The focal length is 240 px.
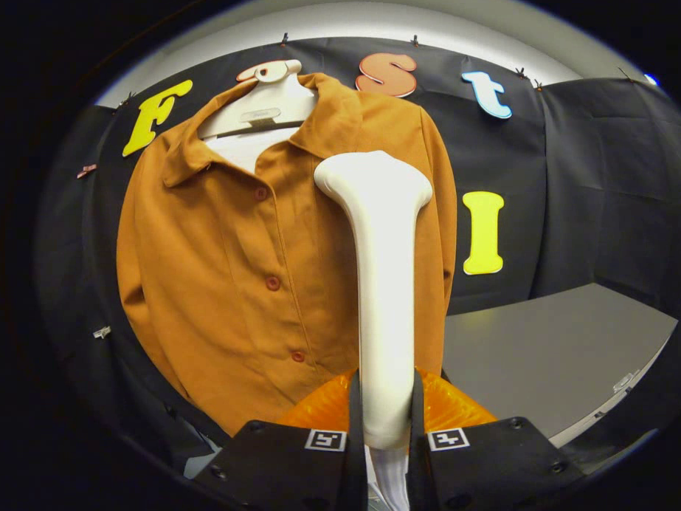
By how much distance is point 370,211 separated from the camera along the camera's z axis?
0.135 metres

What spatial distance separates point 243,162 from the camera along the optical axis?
219 mm

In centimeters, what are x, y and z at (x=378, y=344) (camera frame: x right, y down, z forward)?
(1.8, 5.1, 11.1)

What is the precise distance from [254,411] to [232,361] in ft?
0.334

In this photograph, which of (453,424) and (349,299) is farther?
(349,299)

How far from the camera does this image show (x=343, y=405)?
9.2 centimetres

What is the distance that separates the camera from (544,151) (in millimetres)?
611

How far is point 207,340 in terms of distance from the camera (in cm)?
23.2

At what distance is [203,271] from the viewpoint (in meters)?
0.227

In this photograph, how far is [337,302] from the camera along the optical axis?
0.764 ft

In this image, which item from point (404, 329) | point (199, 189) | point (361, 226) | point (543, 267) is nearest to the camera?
point (404, 329)

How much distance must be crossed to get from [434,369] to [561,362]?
0.183 meters

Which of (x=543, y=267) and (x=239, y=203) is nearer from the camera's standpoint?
(x=239, y=203)

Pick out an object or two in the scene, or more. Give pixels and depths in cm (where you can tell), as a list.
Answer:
- white garment steamer [383,286]: 12.0 cm
- white hanger [265,102]
- grey tabletop [545,353]: 21.2 cm
- rust-orange button-up shirt [235,257]: 22.9 cm

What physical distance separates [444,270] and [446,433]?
20.2cm

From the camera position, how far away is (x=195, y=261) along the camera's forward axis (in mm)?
226

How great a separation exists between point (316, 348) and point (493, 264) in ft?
2.394

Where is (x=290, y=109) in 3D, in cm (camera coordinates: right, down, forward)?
(-6.7, -18.8, 22.4)
